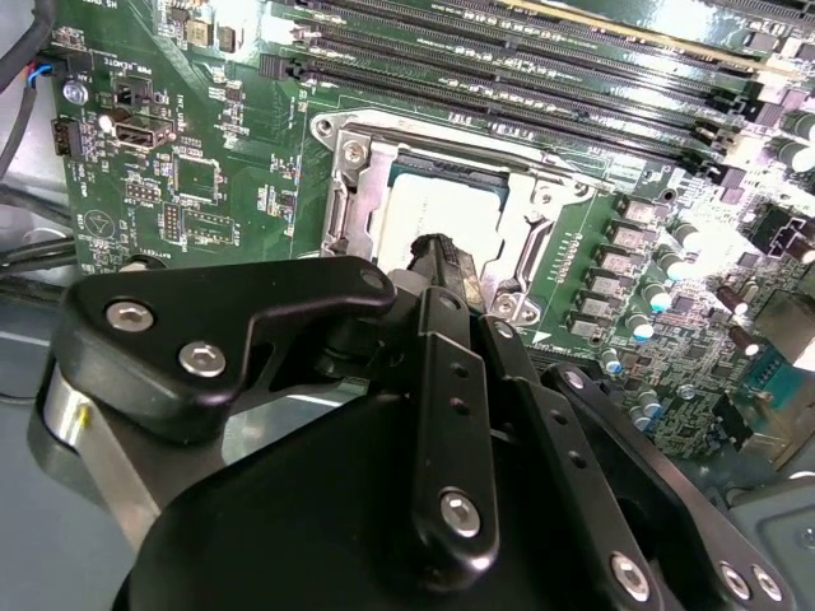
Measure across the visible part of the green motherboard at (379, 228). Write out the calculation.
Real size ≈ 27.7 cm
Edges: (75, 228), (802, 228)
Size in the image = 802 - 75 = 727 px
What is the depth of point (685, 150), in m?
0.170
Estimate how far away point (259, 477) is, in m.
0.066
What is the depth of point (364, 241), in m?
0.192
